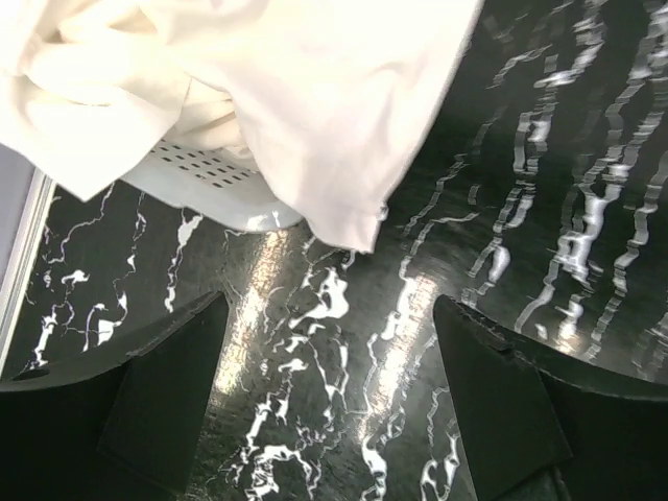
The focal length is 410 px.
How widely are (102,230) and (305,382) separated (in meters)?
0.201

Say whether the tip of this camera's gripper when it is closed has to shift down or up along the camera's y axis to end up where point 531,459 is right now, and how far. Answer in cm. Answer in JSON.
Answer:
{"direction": "down", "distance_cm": 2.1}

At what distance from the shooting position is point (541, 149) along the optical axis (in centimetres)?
29.7

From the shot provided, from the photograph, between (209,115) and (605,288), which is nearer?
(209,115)

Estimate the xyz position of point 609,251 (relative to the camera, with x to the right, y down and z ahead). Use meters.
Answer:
(0.205, -0.003, 0.302)

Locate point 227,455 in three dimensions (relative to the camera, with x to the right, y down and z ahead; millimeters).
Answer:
(-90, 168, 336)

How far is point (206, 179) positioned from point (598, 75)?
0.927 feet

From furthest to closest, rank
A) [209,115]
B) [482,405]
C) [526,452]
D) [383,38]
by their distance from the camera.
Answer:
[209,115], [383,38], [482,405], [526,452]

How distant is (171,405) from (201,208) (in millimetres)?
128

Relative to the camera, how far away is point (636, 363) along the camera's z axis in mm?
310

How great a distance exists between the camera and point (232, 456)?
336mm

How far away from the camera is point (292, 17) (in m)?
0.181

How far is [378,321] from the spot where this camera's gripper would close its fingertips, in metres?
0.175

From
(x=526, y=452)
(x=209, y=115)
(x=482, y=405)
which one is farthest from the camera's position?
(x=209, y=115)

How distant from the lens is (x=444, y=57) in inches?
7.33

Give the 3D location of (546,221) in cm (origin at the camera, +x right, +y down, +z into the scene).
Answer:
(15.8, -2.4, 30.2)

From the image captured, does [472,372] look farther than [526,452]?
Yes

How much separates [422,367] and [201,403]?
228 millimetres

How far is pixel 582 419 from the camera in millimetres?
62

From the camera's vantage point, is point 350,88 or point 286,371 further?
point 286,371

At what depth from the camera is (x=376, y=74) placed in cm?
18.7

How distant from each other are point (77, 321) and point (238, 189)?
0.213 meters

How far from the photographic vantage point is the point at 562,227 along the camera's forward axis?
0.992 feet

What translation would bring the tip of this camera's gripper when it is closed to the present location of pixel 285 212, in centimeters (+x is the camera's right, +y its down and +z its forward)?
(-2.4, -4.1, 5.8)

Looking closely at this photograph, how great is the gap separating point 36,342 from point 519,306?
0.391 m

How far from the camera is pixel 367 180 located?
20.7 cm

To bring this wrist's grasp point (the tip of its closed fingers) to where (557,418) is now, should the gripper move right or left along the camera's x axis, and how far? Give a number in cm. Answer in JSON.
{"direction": "right", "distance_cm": 4.0}
